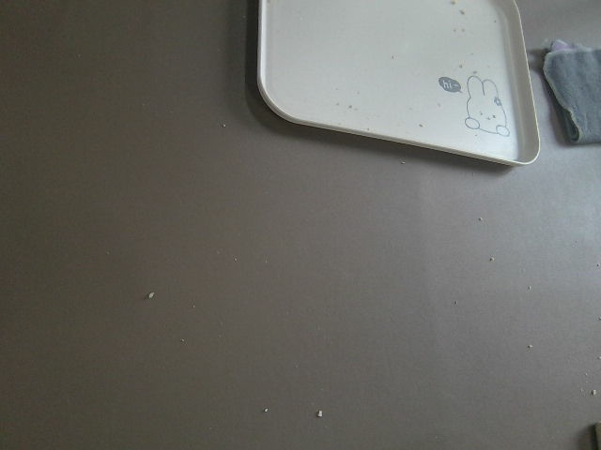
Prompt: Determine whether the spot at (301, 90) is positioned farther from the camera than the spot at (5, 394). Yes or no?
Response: Yes.

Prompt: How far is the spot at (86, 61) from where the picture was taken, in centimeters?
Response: 29.8 cm.

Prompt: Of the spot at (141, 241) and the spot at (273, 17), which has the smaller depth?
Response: The spot at (141, 241).

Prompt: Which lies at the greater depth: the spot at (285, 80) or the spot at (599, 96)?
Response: The spot at (599, 96).

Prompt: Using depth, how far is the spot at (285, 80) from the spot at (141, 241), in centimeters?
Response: 17.4 cm.

